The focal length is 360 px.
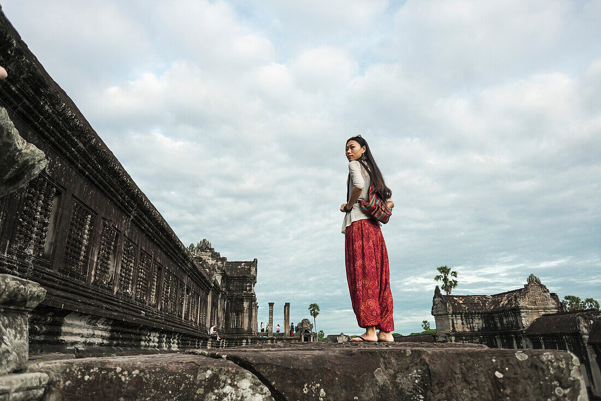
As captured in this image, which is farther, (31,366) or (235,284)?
(235,284)

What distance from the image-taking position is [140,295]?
8.42m

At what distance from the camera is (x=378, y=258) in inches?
140

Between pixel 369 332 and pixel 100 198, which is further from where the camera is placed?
pixel 100 198

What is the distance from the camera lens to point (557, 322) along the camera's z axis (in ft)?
60.3

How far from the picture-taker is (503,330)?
24203mm

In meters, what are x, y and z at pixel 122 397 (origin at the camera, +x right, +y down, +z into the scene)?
(-0.87, 0.97, 1.74)

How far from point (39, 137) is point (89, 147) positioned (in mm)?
1052

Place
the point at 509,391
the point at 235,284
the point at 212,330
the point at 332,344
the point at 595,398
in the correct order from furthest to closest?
the point at 235,284 > the point at 212,330 > the point at 595,398 > the point at 332,344 > the point at 509,391

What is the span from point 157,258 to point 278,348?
798 centimetres

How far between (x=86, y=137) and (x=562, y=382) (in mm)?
5938

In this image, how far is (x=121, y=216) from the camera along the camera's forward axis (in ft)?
23.4

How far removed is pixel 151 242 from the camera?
9297mm

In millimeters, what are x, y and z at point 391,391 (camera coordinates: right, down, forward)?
(507, 1067, 1982)

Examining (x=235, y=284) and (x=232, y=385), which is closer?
(x=232, y=385)

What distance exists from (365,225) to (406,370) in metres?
1.72

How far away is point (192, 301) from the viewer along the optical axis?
15180mm

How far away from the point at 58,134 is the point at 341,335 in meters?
38.9

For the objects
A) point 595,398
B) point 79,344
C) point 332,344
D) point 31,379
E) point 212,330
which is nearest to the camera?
point 31,379

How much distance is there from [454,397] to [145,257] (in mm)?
8321

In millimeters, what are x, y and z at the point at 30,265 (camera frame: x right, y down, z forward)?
(-3182, 764, 4199)

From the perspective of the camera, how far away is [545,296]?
2386 cm

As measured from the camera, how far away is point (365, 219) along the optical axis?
12.0ft
